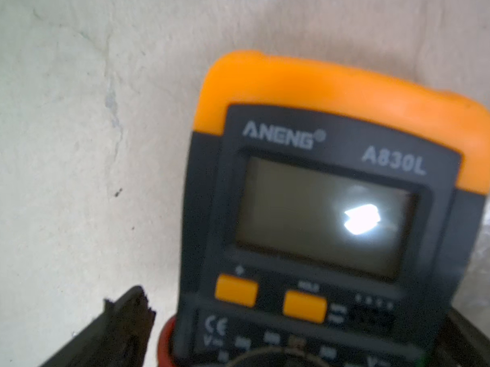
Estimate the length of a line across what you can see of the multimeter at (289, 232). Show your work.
Real size ≈ 7.1 cm
Edge pixels: (183, 216), (467, 261)
Apparent size = sqrt((467 - 183)^2 + (261 - 216)^2) = 288 px
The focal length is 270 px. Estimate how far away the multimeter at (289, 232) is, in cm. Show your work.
Distance = focal length * real size / apparent size = 270 * 7.1 / 288 = 6.7 cm
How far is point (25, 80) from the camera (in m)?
0.13
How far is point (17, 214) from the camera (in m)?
0.14
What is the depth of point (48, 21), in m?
0.12
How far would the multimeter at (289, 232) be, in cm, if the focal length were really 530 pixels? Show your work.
Distance = focal length * real size / apparent size = 530 * 7.1 / 288 = 13.1 cm
